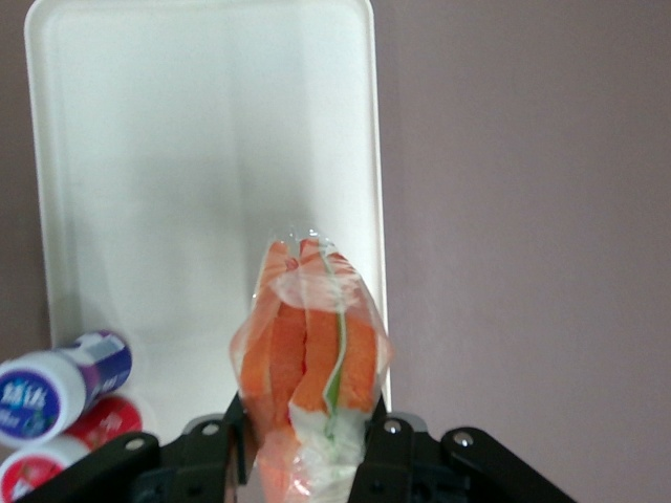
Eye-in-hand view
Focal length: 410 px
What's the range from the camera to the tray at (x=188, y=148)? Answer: 321mm
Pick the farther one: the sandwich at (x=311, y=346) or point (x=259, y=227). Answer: point (x=259, y=227)
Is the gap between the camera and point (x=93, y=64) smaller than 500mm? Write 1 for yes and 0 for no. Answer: 1
